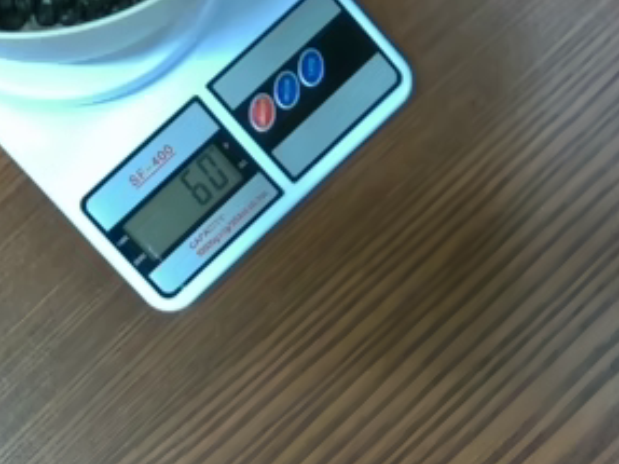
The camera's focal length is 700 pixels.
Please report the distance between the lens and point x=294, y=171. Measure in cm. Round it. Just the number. 30
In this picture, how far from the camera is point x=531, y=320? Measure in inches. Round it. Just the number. 13
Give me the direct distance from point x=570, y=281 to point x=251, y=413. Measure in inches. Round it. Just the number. 6
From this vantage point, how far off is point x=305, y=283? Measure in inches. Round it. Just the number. 12
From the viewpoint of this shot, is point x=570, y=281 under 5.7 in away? Nope.
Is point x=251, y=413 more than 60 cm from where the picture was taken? Nope.
